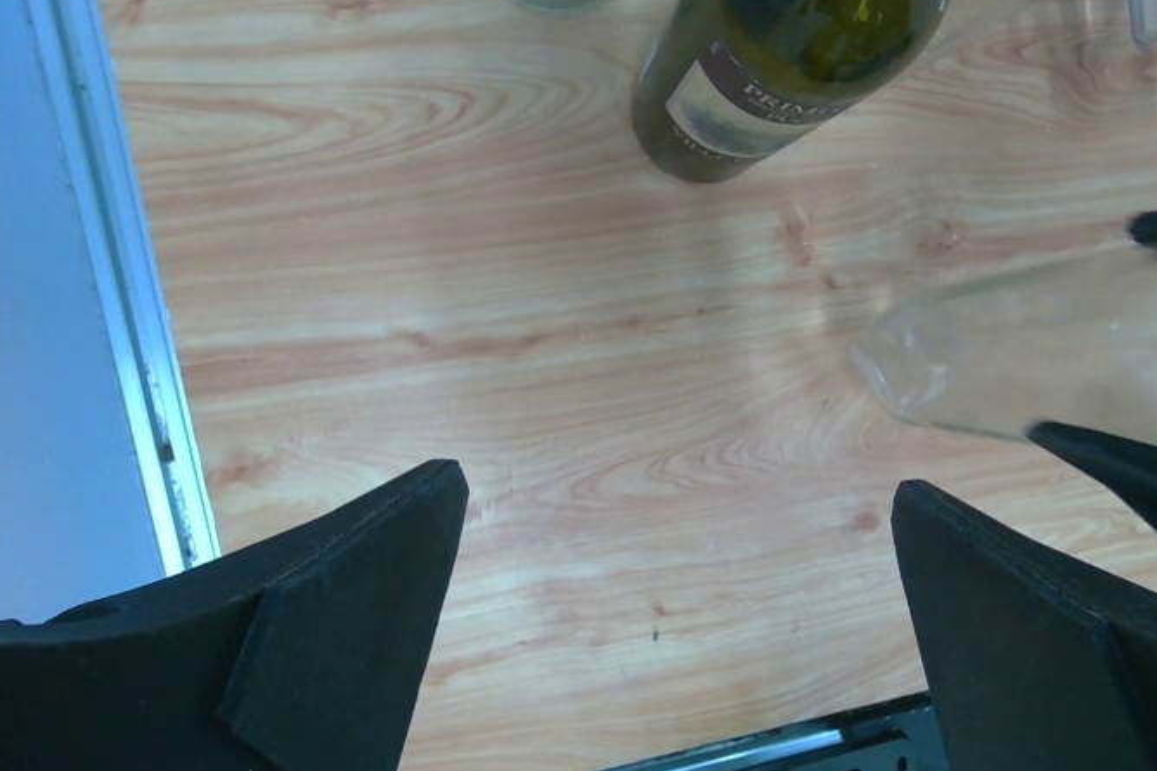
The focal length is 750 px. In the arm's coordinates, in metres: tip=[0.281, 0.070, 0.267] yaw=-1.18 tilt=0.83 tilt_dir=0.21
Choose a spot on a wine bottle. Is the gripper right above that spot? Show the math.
Wine bottle: pixel (790, 38)
Where the gripper would land: (590, 392)
Gap right in the image ~ 0.043 m
Gap up in the image ~ 0.114 m
Image right, in the arm's axes = (cos(yaw), sin(yaw)) = (cos(-1.18), sin(-1.18)) = (0.381, -0.925)
Image up, in the arm's axes = (-sin(yaw), cos(yaw)) = (0.925, 0.381)
Move = gap right * image right + gap up * image up = 0.043 * (0.381, -0.925) + 0.114 * (0.925, 0.381) = (0.122, 0.004) m
Goal = tip + move = (0.281, 0.070) + (0.122, 0.004) = (0.403, 0.074) m
Length of the move = sqrt(0.122**2 + 0.004**2) = 0.122 m
Lined up (within 0.02 m)? 0.122 >= 0.02, so no
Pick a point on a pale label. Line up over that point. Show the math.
Pale label: pixel (738, 122)
Where the gripper would land: (590, 392)
Gap right in the image ~ 0.044 m
Gap up in the image ~ 0.109 m
Image right, in the arm's axes = (cos(yaw), sin(yaw)) = (cos(-1.18), sin(-1.18)) = (0.381, -0.925)
Image up, in the arm's axes = (-sin(yaw), cos(yaw)) = (0.925, 0.381)
Move = gap right * image right + gap up * image up = 0.044 * (0.381, -0.925) + 0.109 * (0.925, 0.381) = (0.118, 0.001) m
Goal = tip + move = (0.281, 0.070) + (0.118, 0.001) = (0.399, 0.071) m
Length of the move = sqrt(0.118**2 + 0.001**2) = 0.118 m
Lined up to begin with (within 0.02 m)? 0.118 >= 0.02, so no
